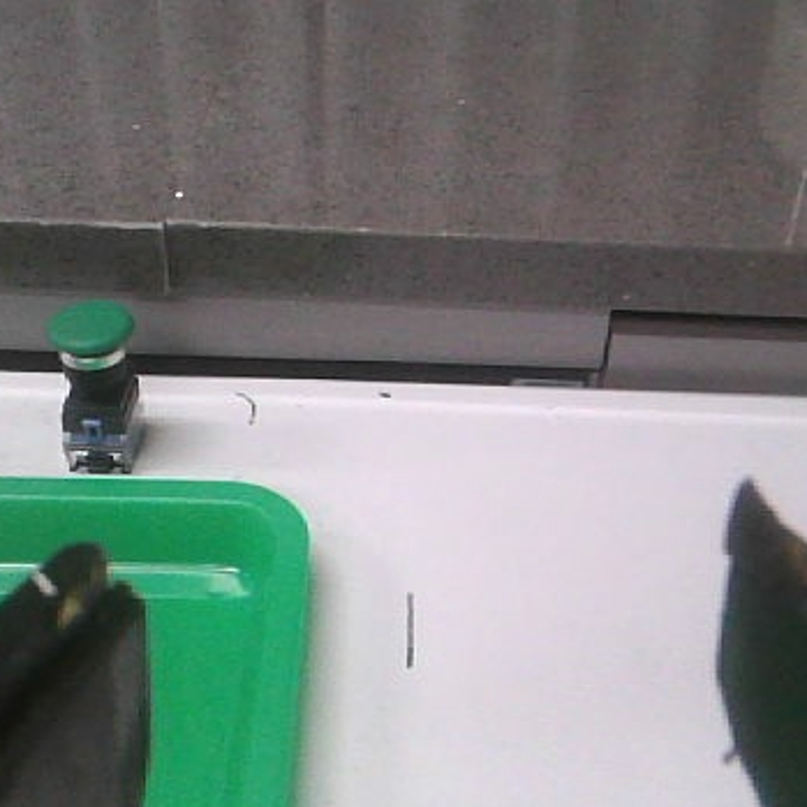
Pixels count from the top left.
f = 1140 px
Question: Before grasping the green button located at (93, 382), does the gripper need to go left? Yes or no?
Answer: Yes

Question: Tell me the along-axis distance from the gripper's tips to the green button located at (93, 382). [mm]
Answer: 367 mm

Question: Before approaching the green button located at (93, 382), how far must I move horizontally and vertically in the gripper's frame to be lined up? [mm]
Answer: 144 mm to the left, then 140 mm down

